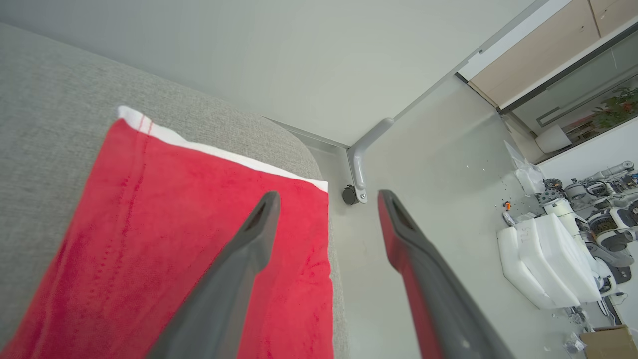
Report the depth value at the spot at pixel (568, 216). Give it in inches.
About 70.7 in.

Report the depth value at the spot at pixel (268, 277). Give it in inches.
About 6.1 in.

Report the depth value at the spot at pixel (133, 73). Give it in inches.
About 7.8 in.

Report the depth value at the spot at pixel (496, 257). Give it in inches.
About 54.4 in.

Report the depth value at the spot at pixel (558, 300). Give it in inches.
About 53.1 in.

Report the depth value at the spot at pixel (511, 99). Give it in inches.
About 124.0 in.

